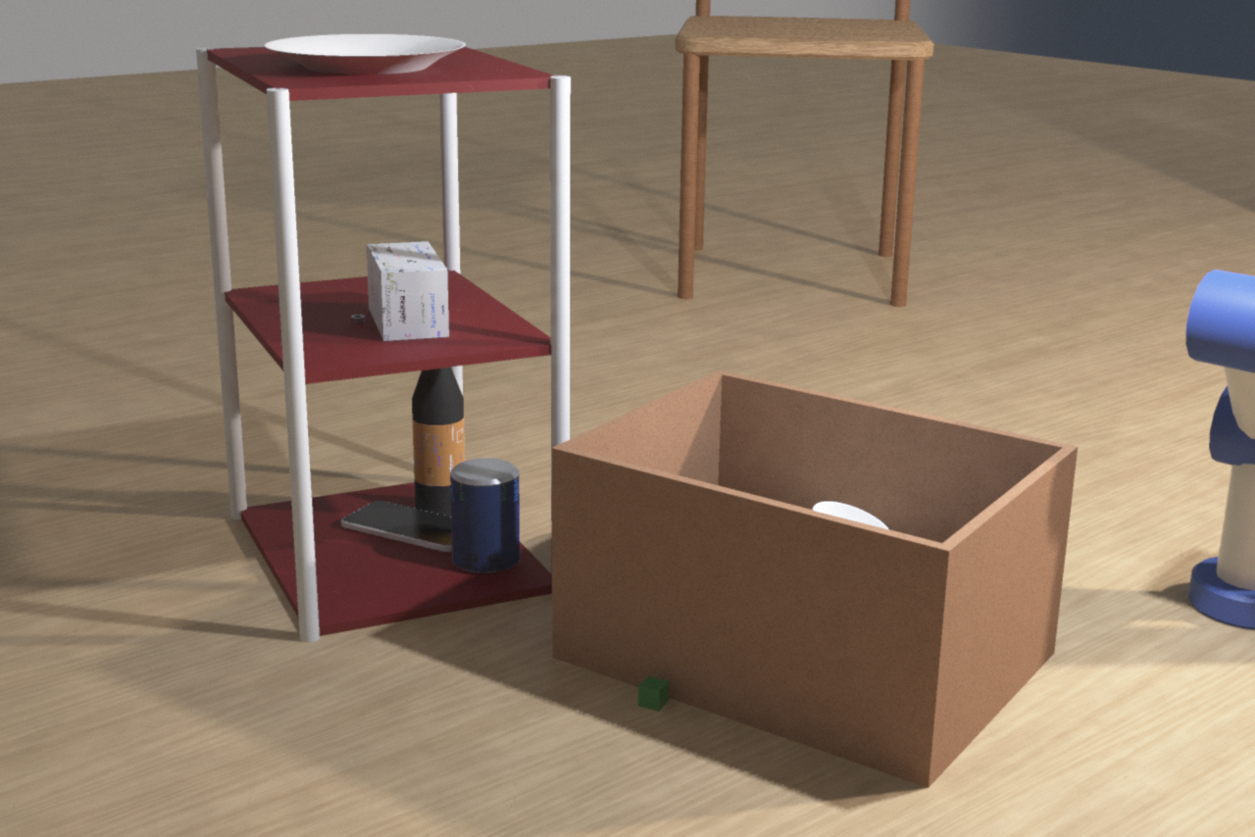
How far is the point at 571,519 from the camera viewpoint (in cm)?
150.0

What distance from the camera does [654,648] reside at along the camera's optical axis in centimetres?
148.3

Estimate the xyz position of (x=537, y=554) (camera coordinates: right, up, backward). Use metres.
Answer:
(-0.101, -0.153, -1.794)

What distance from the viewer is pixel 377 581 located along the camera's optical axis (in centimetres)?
169.6

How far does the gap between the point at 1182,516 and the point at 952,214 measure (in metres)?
1.75

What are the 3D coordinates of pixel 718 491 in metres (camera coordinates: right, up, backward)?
(0.080, -0.064, -1.393)

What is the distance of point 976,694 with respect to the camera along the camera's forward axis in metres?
1.41

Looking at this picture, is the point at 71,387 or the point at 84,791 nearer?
the point at 84,791

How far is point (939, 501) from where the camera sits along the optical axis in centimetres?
159.9

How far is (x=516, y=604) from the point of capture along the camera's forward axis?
65.86 inches

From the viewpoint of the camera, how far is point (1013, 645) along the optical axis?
1.47 meters

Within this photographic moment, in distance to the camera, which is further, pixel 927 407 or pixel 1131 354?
pixel 1131 354

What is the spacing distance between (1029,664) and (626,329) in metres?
1.26

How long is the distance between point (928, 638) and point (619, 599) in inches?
12.36

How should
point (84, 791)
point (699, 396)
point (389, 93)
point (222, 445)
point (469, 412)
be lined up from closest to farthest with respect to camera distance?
1. point (84, 791)
2. point (389, 93)
3. point (699, 396)
4. point (222, 445)
5. point (469, 412)

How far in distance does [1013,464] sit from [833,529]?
293mm

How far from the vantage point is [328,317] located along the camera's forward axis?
5.555 ft
